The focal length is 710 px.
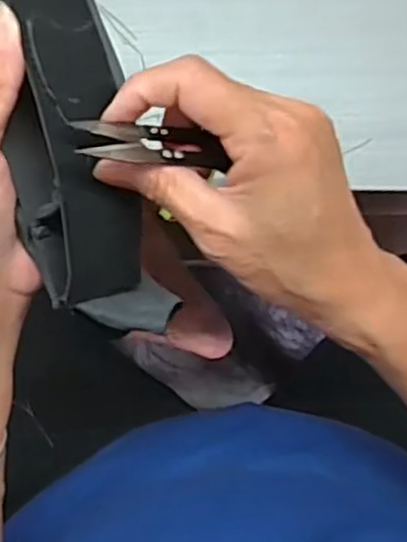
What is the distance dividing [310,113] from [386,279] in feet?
0.249

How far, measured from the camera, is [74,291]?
29.8cm

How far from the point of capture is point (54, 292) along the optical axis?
0.306 metres

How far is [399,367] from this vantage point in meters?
0.304

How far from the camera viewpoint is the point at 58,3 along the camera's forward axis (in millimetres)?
274

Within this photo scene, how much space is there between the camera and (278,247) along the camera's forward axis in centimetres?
27.4

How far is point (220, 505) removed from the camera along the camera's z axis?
35.4 centimetres

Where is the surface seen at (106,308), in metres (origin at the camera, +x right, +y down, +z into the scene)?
(-0.042, 0.016, 0.308)

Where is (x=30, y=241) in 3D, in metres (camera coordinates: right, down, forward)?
(-0.073, -0.013, 0.296)

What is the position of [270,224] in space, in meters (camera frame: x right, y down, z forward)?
(0.024, -0.018, 0.270)

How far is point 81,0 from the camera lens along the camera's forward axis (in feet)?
0.933

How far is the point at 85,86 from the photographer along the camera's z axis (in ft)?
0.919

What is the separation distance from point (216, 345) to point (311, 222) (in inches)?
23.03

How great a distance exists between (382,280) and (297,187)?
6.0cm

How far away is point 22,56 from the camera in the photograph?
0.263 meters
